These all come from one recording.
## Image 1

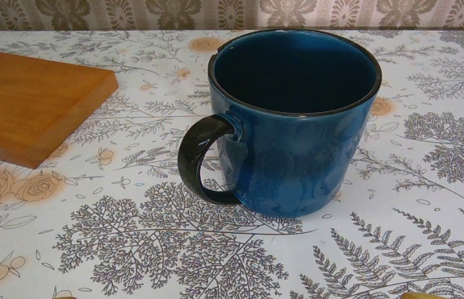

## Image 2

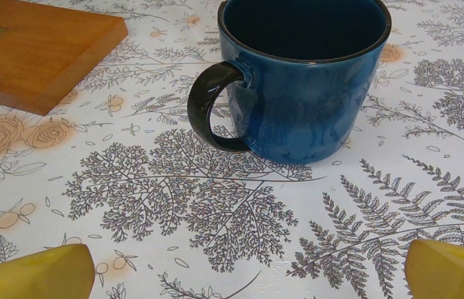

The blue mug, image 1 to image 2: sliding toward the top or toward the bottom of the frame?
toward the top
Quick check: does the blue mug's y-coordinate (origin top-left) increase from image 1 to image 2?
no
